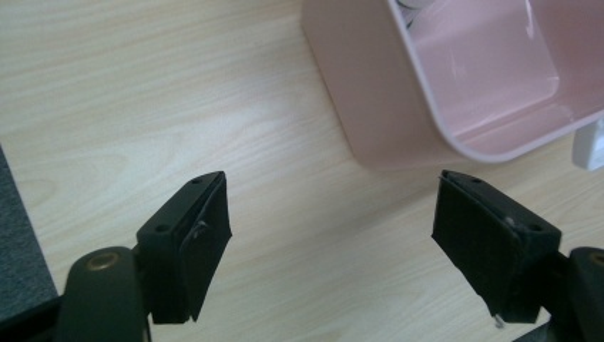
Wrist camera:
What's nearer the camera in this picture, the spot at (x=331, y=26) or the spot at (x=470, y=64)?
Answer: The spot at (x=331, y=26) is closer.
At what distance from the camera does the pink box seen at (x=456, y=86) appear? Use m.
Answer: It's about 0.261 metres away.
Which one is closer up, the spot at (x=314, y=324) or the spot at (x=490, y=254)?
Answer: Closer: the spot at (x=490, y=254)
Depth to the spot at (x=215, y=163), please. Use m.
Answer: Approximately 0.229 metres.
